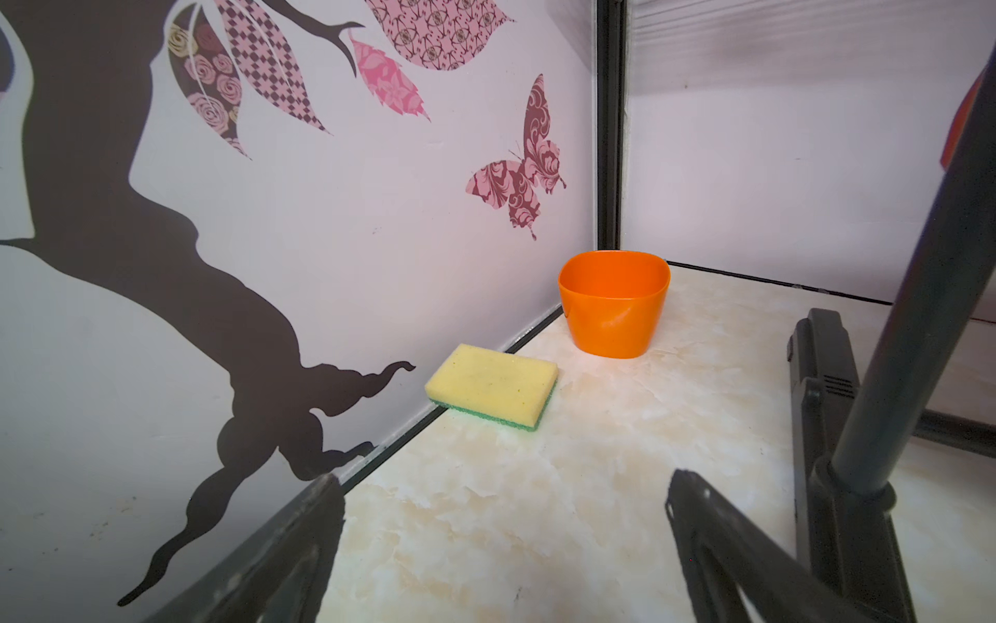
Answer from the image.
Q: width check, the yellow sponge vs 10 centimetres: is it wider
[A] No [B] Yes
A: A
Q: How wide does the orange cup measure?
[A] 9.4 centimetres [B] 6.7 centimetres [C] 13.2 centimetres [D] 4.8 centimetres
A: A
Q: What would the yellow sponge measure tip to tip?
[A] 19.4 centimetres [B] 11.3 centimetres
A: B
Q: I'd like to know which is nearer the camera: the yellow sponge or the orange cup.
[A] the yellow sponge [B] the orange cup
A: A
